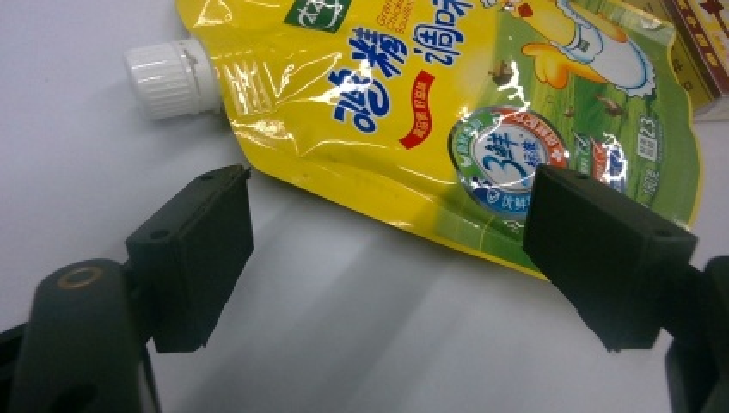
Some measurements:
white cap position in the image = column 167, row 80
